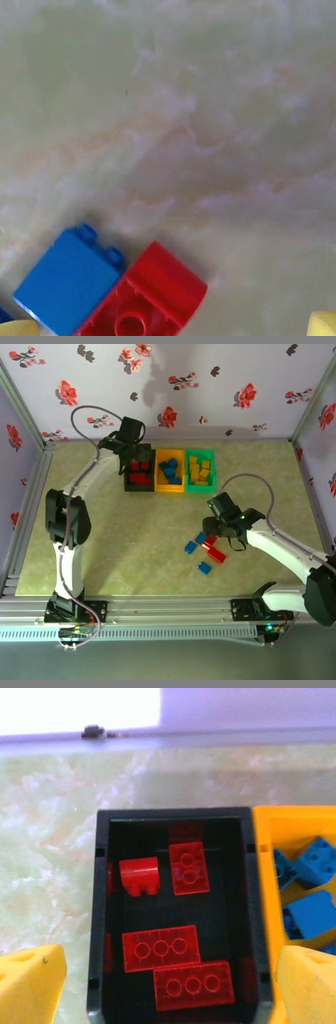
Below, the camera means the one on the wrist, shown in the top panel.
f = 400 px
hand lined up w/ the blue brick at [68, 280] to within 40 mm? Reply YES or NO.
NO.
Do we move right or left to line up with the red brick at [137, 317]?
Left.
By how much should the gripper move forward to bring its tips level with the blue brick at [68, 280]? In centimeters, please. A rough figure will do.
About 7 cm.
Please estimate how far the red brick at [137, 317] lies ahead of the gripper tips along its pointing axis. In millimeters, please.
About 54 mm.
